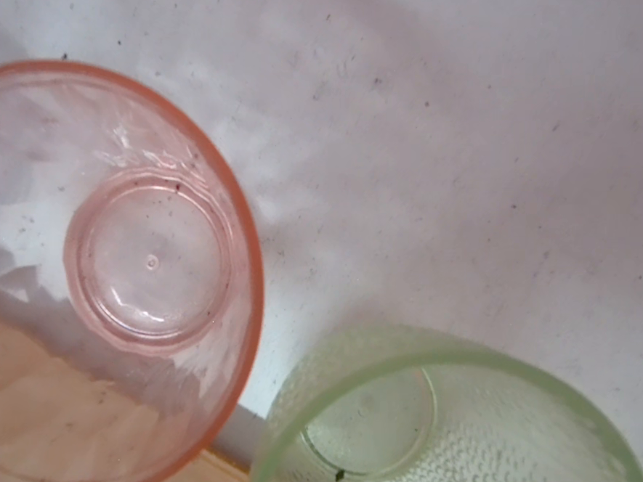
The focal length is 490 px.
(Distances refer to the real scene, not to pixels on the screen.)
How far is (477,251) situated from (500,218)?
0.012m

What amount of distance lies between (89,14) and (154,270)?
0.078 meters

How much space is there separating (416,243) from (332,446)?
0.224 ft

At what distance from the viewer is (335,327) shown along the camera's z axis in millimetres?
161

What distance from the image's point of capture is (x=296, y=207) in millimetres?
158

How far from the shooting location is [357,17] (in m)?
0.159

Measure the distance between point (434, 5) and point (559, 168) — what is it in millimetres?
61

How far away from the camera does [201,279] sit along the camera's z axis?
15.6 cm

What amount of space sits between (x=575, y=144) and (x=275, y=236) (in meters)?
0.097

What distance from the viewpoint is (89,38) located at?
0.149 meters

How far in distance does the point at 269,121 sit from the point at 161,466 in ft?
0.344

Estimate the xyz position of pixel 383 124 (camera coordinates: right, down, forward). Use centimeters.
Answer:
(1.8, -3.4, 16.1)

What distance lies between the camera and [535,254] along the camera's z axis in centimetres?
16.7

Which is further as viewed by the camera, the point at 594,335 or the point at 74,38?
the point at 594,335

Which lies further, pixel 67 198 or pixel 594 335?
pixel 594 335

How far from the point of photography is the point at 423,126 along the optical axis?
0.162m

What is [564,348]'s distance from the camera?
0.169 metres

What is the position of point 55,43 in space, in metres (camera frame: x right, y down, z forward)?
(-0.084, -0.058, 0.148)

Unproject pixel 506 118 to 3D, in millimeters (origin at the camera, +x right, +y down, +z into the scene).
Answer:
(56, -35, 165)

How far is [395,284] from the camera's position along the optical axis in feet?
0.533
